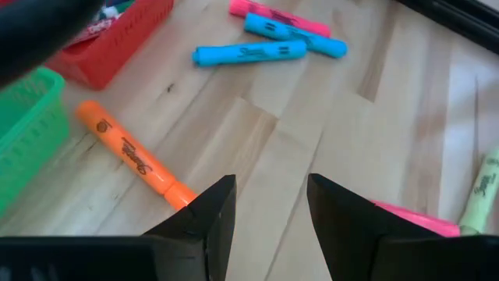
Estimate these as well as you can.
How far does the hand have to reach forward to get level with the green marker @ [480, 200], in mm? 110 mm.
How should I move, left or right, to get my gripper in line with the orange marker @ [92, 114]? Left.
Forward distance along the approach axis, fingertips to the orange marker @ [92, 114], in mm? 87 mm.
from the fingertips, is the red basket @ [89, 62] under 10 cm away No.
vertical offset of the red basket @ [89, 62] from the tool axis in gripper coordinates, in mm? 48 mm up.
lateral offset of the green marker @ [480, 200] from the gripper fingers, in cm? 20.9 cm to the right.
